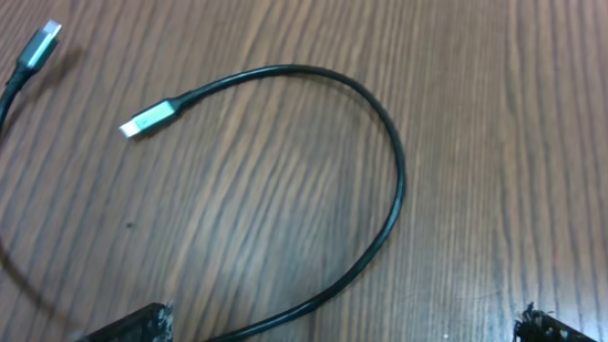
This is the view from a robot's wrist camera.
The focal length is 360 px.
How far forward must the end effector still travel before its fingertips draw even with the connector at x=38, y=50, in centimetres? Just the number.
14.2

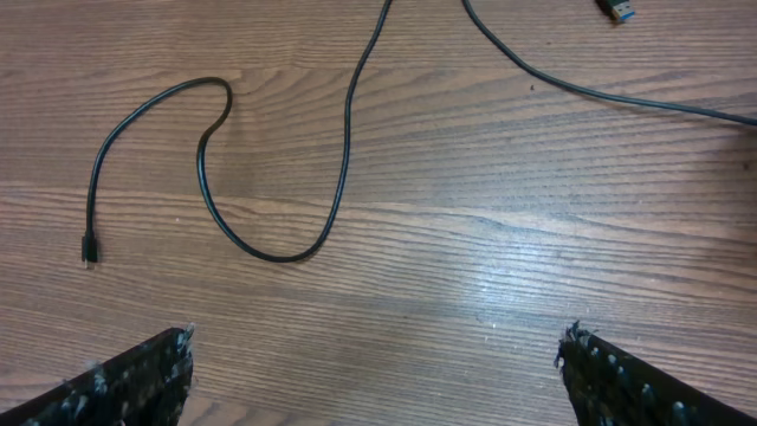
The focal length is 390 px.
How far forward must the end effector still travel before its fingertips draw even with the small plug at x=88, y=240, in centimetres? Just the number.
21.0

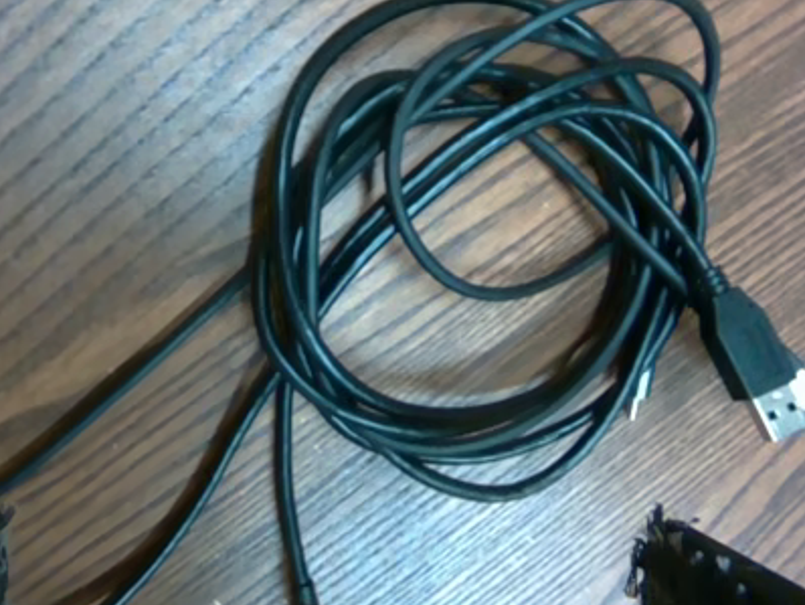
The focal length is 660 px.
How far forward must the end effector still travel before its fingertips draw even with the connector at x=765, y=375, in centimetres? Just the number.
7.6

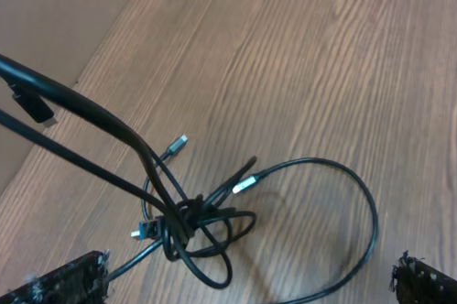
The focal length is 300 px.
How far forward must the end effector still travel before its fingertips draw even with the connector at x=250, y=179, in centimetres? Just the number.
22.4

